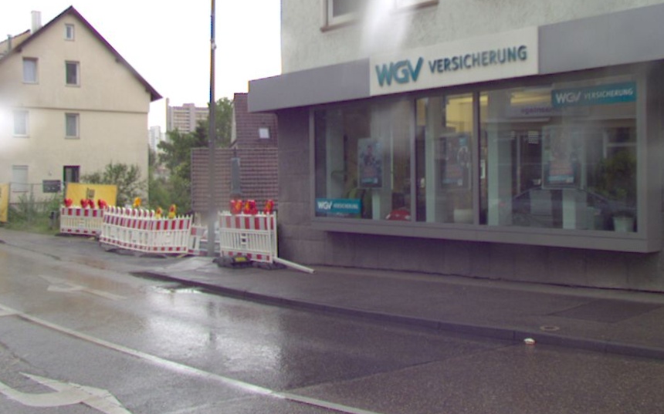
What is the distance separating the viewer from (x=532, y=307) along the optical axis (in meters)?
9.87

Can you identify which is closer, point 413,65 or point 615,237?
point 615,237

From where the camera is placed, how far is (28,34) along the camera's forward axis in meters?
49.7

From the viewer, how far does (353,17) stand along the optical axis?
1459cm

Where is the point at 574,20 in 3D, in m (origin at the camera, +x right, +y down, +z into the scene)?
(3.40, -2.57, 10.98)

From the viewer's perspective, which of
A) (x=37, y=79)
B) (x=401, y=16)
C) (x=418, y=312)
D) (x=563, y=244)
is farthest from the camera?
(x=37, y=79)

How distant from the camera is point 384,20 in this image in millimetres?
13715

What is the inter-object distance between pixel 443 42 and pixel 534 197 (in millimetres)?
2883

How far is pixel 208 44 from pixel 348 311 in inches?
415

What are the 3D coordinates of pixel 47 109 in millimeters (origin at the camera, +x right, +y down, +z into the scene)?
(-15679, -5220, 41447)

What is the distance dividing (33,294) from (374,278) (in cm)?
3276

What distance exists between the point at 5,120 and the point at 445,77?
3435 centimetres

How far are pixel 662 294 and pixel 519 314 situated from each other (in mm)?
2024

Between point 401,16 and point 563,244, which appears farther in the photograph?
point 401,16

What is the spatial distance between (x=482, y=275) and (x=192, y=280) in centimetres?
540

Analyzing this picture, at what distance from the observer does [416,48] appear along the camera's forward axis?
13.2 metres

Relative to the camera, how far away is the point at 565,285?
36.7 ft

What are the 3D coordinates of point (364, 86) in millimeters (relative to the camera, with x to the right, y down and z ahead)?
(547, -2038, 13326)

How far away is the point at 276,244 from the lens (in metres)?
15.3

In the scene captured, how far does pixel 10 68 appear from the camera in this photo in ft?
132

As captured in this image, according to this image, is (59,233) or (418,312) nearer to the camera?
(418,312)

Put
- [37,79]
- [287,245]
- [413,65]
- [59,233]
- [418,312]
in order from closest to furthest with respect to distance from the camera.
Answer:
[418,312], [413,65], [287,245], [59,233], [37,79]

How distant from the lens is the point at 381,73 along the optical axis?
12950mm
